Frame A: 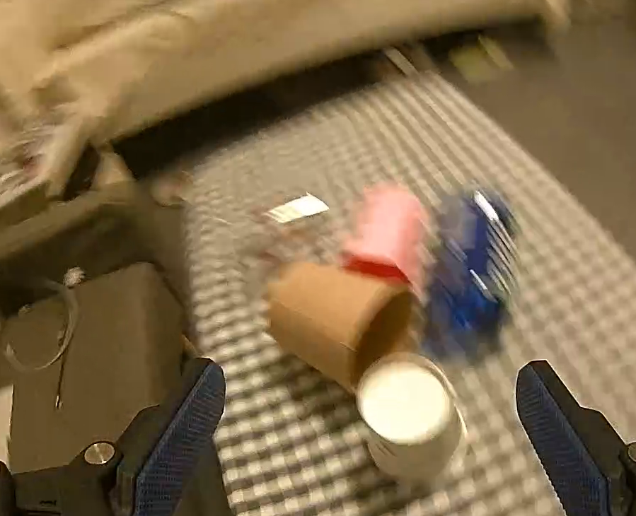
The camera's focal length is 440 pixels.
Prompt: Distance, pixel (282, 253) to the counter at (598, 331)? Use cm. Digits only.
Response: 31.7

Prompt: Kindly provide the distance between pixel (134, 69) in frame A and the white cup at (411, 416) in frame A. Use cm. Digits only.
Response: 147.9

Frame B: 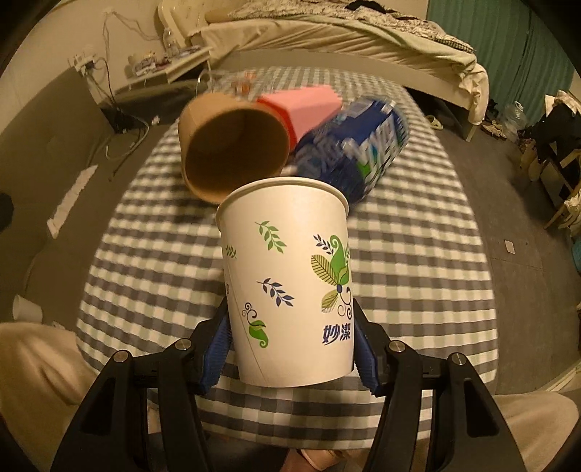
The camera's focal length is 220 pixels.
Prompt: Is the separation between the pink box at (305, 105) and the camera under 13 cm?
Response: no

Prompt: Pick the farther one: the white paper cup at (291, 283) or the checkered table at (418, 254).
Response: checkered table

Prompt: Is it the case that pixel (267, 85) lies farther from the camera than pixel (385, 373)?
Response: yes

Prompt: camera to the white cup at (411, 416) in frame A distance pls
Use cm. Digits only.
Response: 23.6

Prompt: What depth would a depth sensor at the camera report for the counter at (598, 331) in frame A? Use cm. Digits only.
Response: 30.1

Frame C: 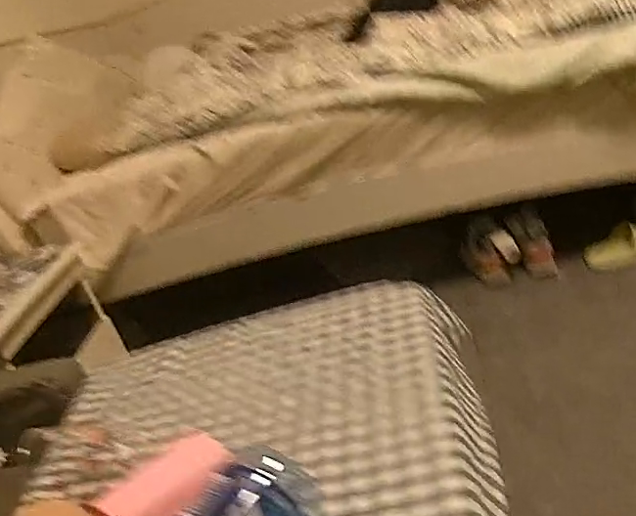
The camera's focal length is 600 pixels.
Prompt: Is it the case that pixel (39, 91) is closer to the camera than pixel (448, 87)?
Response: no

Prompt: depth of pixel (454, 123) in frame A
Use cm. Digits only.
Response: 52.5

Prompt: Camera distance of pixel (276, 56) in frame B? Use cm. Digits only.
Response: 98.3

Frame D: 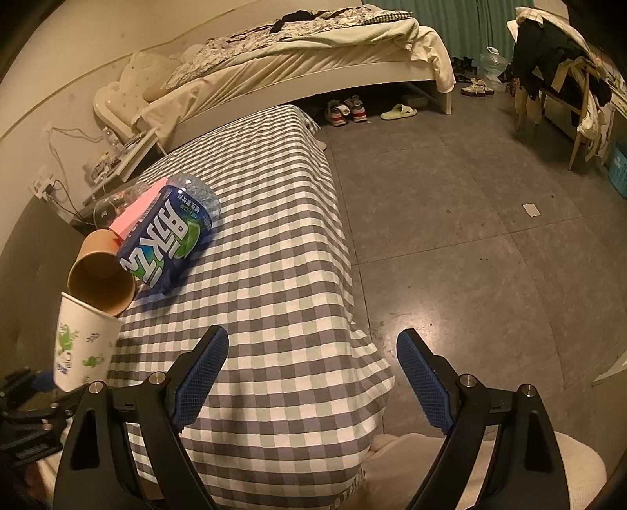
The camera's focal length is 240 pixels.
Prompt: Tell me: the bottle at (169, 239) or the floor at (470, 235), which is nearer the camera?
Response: bottle

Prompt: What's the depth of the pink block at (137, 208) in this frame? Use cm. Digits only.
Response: 22.7

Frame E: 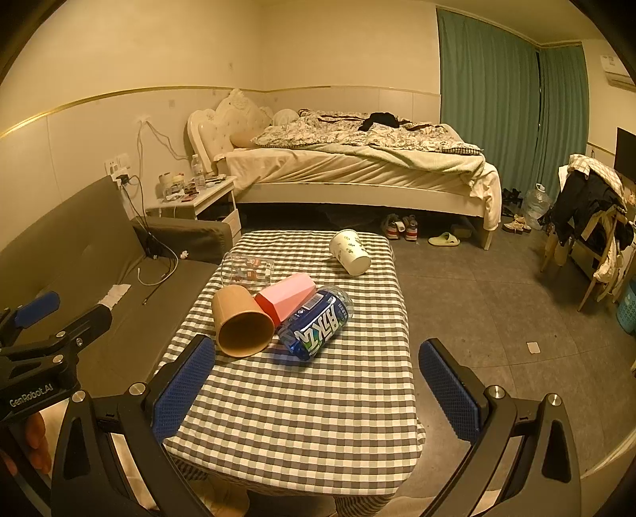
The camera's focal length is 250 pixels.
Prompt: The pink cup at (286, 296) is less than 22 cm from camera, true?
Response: no

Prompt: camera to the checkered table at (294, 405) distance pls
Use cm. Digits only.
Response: 28.6

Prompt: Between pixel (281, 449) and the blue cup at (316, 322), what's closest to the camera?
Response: pixel (281, 449)

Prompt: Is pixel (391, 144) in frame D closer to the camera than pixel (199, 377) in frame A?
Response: no

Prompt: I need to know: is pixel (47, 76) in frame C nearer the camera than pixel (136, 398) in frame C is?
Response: no

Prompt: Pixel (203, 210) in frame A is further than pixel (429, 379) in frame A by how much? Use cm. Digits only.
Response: 30.0

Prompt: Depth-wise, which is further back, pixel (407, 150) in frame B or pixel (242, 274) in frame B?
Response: pixel (407, 150) in frame B

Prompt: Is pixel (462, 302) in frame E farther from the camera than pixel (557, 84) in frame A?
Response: no

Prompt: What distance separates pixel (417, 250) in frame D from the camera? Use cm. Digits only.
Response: 73.9

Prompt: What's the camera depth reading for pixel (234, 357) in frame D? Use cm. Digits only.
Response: 16.1

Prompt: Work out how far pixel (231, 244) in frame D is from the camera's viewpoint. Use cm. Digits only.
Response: 22.5

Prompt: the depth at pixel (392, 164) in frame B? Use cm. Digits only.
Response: 21.5

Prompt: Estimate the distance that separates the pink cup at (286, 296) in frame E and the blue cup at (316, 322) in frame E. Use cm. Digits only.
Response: 7.9

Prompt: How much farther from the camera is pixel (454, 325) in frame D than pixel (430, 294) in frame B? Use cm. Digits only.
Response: 43.7

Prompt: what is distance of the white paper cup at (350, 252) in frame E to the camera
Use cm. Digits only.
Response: 48.7

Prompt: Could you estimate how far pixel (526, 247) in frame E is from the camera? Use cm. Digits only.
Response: 151.5

